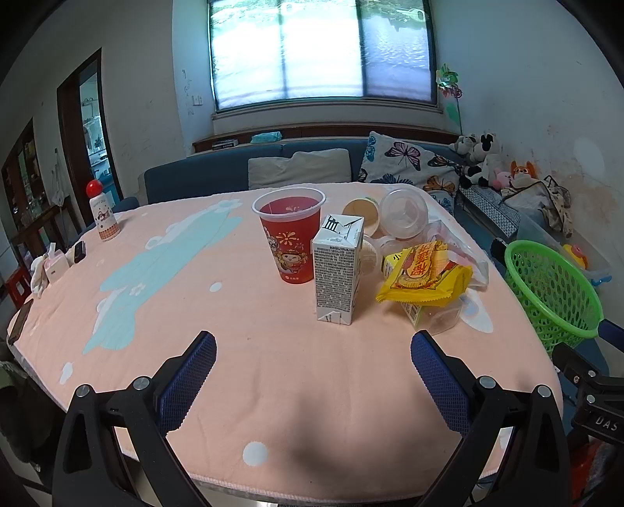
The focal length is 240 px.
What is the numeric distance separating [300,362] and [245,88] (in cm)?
230.7

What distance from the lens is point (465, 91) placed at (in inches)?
44.19

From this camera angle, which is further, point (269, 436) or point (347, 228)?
point (347, 228)

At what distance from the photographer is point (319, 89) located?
168.8 cm

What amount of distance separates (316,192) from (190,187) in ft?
4.648

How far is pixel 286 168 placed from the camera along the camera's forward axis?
125.2 cm

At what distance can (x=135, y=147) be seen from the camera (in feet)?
4.422

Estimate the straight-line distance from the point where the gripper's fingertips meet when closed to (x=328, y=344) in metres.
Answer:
0.132

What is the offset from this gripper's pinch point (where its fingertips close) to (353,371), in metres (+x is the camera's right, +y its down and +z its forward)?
(0.042, 0.071, 0.090)

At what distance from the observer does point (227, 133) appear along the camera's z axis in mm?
1755

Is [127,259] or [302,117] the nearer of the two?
[127,259]

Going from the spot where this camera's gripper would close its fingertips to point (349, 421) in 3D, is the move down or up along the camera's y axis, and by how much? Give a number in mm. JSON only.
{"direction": "down", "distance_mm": 103}

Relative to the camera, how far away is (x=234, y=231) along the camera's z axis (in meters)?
0.483

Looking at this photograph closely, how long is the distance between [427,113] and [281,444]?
7.709ft

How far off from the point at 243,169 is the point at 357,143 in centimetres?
69.6

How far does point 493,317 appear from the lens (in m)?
0.250

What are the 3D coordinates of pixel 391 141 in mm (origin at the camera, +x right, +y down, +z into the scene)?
(446, -689, 1163)

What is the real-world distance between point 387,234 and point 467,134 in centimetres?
162.4

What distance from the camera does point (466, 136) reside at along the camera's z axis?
1158mm

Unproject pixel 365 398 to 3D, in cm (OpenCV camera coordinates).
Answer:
(5.0, 12.4, 19.5)

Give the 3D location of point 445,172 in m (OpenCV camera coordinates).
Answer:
(0.772, -0.531, 1.154)

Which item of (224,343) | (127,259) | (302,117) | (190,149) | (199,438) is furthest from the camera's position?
(302,117)

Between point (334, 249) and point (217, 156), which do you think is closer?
point (334, 249)

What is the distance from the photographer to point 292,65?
155.5 centimetres

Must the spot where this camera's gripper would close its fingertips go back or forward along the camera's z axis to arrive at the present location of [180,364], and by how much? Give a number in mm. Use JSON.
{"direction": "back", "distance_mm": 53}

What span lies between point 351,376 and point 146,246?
52.1cm

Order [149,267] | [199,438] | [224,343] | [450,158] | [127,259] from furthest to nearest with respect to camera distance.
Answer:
[450,158] > [127,259] > [149,267] > [224,343] > [199,438]
